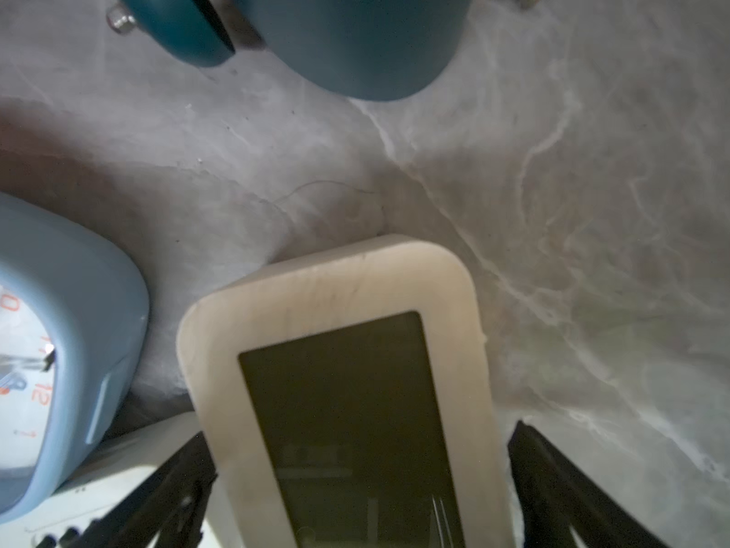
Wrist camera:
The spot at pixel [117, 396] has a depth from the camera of four inches.
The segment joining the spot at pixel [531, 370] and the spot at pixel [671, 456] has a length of three inches.
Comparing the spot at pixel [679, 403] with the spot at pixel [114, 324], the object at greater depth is the spot at pixel [679, 403].
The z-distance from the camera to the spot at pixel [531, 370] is five inches.
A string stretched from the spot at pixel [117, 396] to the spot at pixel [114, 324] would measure one inch.
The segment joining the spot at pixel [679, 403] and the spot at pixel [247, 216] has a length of seven inches.
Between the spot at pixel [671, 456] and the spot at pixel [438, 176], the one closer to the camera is the spot at pixel [438, 176].
